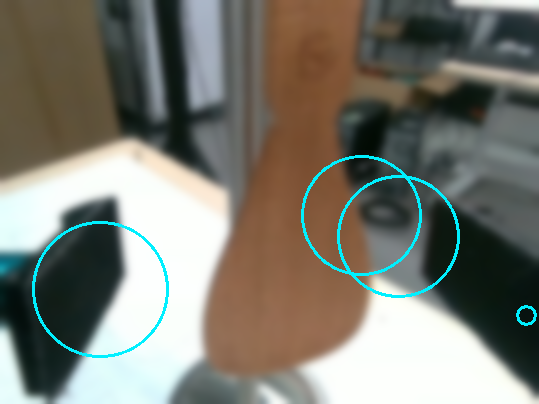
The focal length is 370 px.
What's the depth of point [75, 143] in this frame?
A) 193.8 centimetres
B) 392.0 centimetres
A) 193.8 centimetres
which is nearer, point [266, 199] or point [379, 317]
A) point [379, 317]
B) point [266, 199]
B) point [266, 199]
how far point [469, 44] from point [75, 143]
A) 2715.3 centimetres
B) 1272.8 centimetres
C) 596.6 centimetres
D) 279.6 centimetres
D) 279.6 centimetres
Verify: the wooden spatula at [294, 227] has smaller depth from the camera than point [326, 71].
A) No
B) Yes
A) No
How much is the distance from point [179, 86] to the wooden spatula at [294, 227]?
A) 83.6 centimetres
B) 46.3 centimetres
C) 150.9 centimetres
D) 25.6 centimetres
C) 150.9 centimetres
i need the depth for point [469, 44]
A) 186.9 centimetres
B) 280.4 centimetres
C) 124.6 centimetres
B) 280.4 centimetres
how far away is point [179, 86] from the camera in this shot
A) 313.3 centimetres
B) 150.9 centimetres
B) 150.9 centimetres
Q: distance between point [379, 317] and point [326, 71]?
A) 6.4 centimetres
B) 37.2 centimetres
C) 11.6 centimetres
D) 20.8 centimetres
B) 37.2 centimetres
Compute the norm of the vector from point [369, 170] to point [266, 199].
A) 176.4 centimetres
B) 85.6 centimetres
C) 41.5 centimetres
A) 176.4 centimetres
